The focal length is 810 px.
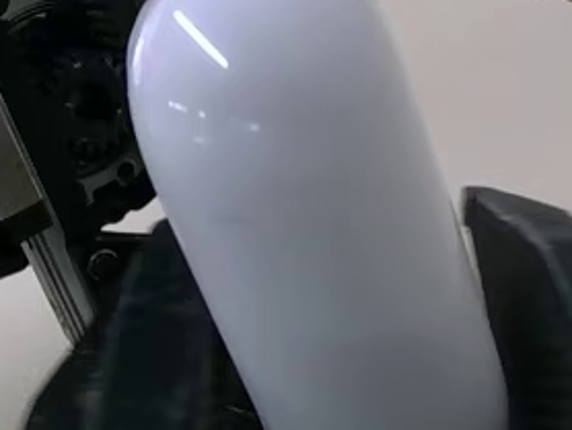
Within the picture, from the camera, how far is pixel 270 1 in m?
0.063

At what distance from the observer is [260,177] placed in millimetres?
63

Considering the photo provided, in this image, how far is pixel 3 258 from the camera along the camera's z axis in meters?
0.148

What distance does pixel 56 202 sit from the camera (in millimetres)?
136

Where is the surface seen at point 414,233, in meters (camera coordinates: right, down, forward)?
(0.011, 0.002, 0.067)

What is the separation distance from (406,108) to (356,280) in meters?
0.015

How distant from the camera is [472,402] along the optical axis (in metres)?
0.072

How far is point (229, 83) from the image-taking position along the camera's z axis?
0.062 m

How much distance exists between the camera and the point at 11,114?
13.5 centimetres

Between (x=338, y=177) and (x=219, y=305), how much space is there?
0.016 m

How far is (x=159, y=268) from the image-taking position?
0.070 m

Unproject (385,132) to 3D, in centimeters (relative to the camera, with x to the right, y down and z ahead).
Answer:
(0.8, -0.7, 6.5)

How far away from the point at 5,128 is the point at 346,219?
0.090m

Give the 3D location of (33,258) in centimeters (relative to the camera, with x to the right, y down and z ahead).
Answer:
(-4.6, 0.8, 14.6)

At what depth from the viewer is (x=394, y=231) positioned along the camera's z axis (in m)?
0.066

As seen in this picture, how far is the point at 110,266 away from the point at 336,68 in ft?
0.257

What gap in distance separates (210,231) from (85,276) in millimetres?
70
